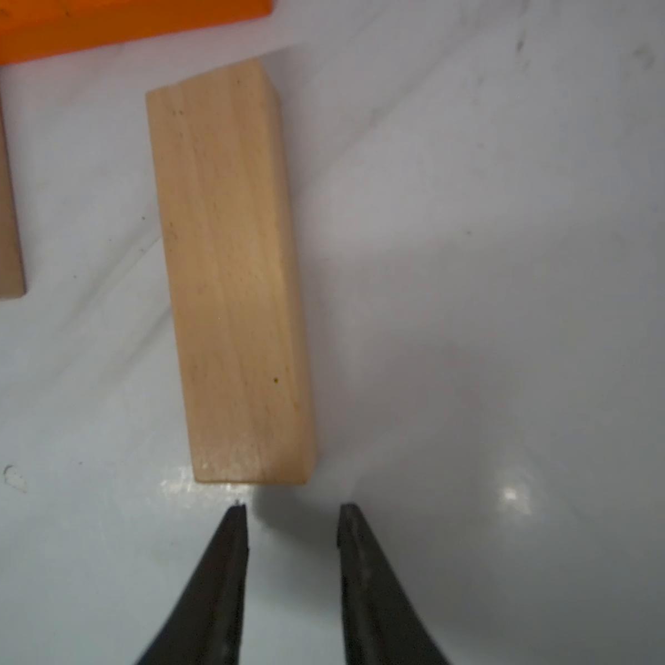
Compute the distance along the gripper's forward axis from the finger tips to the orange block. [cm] Around 5.7 centimeters
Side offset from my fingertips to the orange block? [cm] Left: 7.5 centimeters
